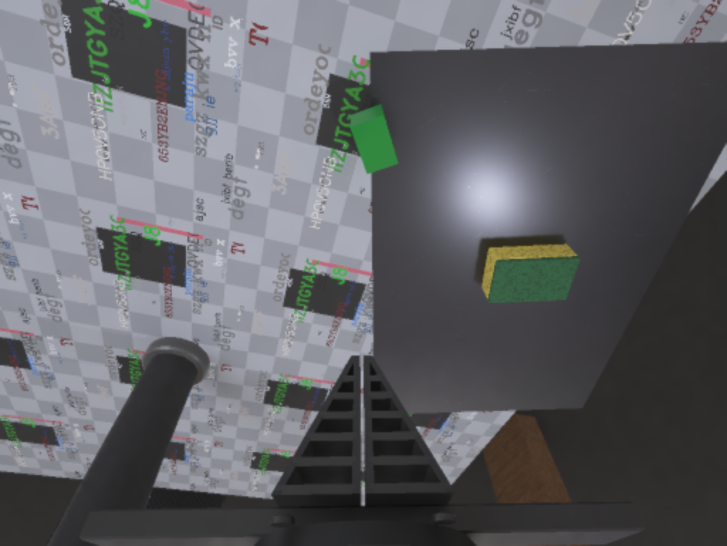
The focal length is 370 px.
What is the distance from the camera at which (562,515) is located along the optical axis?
8.9 centimetres

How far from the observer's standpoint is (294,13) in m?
0.309

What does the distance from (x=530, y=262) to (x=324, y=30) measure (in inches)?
12.42

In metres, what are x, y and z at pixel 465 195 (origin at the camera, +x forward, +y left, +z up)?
(0.407, -0.112, 0.086)

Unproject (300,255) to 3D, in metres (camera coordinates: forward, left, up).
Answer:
(0.450, 0.077, 0.022)

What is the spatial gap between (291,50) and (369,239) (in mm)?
206

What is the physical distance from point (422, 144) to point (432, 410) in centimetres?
46.0

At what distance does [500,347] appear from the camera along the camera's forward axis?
0.551 metres

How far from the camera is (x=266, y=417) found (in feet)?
2.118

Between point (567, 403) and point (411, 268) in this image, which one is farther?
point (567, 403)

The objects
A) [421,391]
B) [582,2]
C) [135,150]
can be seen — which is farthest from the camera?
[421,391]

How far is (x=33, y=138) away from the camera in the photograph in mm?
364

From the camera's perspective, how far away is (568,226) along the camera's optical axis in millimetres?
432

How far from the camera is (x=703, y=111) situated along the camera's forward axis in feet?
1.181

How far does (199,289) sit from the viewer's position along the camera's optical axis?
47.7 cm

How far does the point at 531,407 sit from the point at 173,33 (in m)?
0.712

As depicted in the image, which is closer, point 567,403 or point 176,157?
point 176,157

